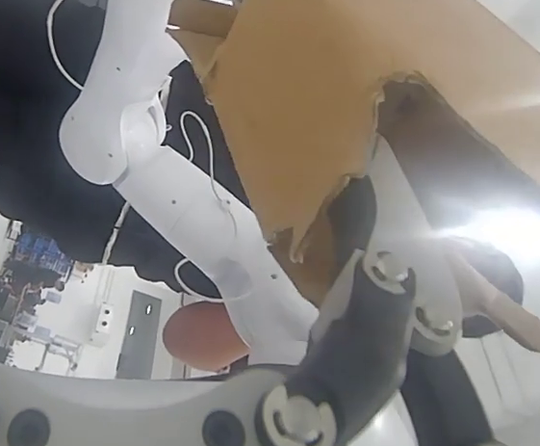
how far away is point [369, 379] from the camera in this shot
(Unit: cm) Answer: It's 7.8cm away.
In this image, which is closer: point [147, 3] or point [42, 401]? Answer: Pretty sure it's point [42, 401].
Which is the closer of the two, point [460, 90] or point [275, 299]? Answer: point [460, 90]
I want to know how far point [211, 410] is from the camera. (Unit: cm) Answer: It's roughly 6.8cm from the lens.
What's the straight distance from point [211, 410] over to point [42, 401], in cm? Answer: That's roughly 2.3cm.
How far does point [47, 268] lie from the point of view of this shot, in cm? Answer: Point [47, 268] sits about 476.8cm away.
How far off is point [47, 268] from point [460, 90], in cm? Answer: About 525.0cm.
